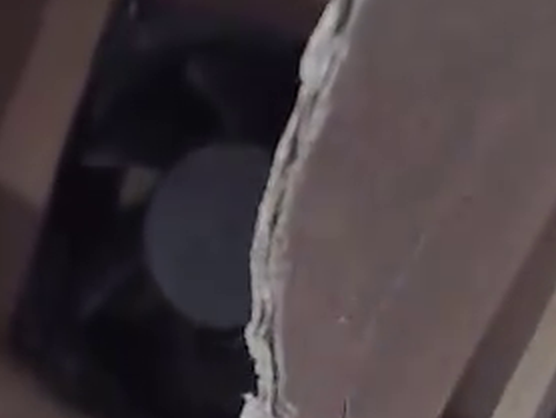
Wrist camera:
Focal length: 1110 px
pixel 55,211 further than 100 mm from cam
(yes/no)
Yes.
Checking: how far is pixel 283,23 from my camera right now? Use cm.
~26.7 cm.
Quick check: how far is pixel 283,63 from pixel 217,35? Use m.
~0.017 m.
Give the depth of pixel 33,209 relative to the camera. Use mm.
~289 mm.
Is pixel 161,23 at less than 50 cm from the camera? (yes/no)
Yes.
